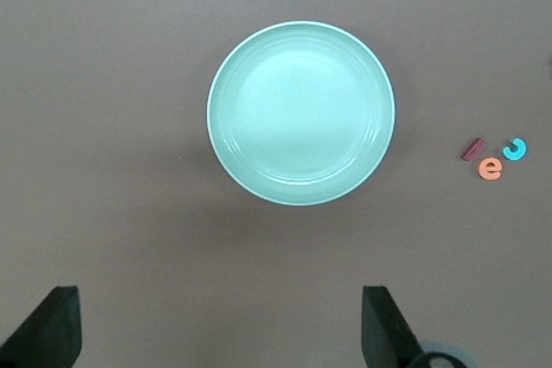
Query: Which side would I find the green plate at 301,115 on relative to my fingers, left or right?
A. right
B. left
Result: A.
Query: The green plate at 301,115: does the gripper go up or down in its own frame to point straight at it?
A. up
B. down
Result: A.
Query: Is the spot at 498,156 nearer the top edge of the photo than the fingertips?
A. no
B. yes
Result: B.
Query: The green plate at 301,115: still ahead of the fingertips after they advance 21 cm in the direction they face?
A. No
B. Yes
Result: B.
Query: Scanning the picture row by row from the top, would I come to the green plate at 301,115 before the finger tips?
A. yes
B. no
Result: A.
